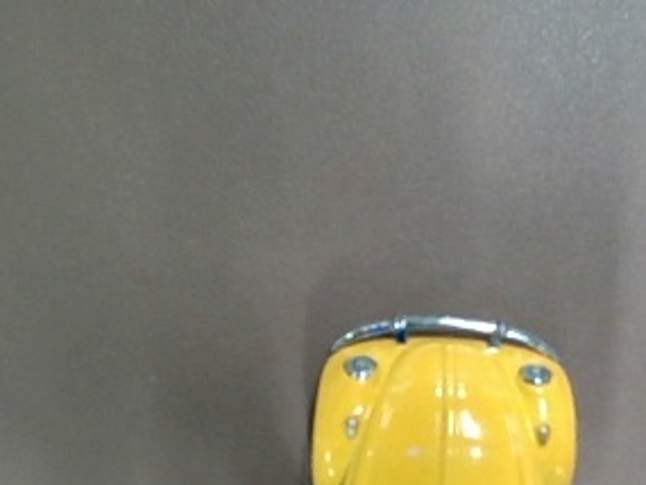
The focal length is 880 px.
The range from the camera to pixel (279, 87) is 6.5 inches.
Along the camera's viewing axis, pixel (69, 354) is 6.6 inches out.
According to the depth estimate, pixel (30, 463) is 6.7 inches from the camera.
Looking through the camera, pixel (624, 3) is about 6.3 inches away.
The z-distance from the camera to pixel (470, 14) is 6.4 inches.
